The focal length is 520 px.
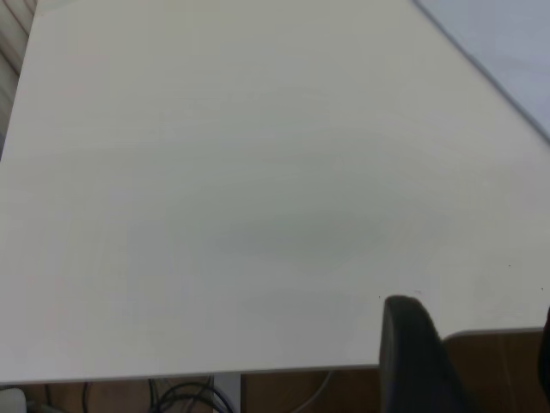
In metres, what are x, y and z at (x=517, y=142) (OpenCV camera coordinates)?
(0.234, -0.070, 0.526)

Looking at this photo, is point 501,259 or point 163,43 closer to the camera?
point 501,259

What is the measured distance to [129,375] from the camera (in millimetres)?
457

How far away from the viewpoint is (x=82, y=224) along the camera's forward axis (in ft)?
1.71

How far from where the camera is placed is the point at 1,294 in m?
0.50

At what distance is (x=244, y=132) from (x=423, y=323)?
0.46 meters

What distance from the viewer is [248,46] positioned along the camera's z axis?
600 mm

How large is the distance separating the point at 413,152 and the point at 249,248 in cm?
19.1

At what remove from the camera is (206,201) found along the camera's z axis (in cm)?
52.2

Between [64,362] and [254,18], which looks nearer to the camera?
[64,362]

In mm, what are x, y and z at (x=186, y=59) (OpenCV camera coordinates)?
(-106, -173, 599)

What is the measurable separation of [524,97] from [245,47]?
11.91 inches

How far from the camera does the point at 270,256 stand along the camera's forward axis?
1.617 ft

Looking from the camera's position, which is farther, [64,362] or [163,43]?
[163,43]

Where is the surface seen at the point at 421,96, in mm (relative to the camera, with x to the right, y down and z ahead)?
(148, -122, 556)

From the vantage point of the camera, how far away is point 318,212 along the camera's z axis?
508mm

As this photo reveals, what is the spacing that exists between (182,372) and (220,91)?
298 millimetres

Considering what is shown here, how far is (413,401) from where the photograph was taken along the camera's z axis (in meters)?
0.08

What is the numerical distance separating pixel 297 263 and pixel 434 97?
232 mm

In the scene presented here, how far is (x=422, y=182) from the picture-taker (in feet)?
1.69

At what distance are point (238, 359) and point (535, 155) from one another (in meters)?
0.34
